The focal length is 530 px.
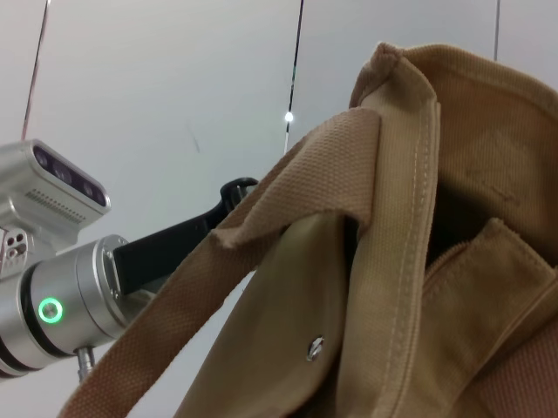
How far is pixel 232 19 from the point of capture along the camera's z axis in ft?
2.964

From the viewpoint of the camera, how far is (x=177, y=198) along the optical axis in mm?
828

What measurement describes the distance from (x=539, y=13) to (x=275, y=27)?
468 mm

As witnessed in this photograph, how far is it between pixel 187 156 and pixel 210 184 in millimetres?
60

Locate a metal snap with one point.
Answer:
[314,349]

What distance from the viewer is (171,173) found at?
82.3cm

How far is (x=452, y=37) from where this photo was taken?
2.404 feet

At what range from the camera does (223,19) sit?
2.932ft

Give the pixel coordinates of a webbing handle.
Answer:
[202,285]

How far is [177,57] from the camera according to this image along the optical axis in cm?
83.8

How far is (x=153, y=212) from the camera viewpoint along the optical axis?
80.3cm

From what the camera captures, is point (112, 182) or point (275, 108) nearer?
point (112, 182)

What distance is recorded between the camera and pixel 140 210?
2.595 ft

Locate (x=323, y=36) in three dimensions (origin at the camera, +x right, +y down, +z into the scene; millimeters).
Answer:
(69, -310, 944)

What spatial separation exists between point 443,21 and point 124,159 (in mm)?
498

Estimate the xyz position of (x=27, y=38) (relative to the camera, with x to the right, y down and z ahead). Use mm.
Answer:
(-341, -227, 705)

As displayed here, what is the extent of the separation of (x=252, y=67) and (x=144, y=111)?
8.76 inches

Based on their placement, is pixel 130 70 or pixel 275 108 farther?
pixel 275 108

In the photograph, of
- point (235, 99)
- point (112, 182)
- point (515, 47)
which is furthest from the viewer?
point (235, 99)
